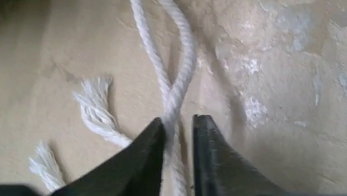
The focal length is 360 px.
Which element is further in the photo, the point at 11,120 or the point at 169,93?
the point at 11,120

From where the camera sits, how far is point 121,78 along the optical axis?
220mm

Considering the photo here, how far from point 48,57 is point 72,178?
0.293ft

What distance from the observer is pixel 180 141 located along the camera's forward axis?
189mm

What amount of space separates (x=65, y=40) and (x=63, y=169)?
0.287ft

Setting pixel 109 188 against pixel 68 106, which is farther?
pixel 68 106

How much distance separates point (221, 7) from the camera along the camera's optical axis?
0.190m

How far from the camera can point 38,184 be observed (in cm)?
23.7

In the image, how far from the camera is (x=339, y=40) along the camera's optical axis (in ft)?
0.504

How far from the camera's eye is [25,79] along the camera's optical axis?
0.270m

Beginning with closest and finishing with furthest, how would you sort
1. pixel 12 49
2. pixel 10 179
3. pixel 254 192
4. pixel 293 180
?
pixel 254 192
pixel 293 180
pixel 10 179
pixel 12 49

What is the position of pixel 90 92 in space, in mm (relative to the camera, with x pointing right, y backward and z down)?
(-52, -231, -4)

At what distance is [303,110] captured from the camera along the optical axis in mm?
158

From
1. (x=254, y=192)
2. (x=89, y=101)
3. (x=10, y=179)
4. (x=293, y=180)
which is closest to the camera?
(x=254, y=192)

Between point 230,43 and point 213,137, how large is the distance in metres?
0.078

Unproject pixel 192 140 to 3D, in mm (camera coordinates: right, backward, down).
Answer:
(9, -169, 19)

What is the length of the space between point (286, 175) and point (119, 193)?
10.2 centimetres

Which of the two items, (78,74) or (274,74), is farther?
(78,74)

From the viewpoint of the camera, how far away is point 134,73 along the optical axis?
8.46 inches

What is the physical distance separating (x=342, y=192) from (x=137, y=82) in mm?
122

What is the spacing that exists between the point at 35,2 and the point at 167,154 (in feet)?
0.576

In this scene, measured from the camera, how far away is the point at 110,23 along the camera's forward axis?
0.766 feet

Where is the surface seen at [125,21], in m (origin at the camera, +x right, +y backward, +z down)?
(-0.030, -0.226, -0.049)
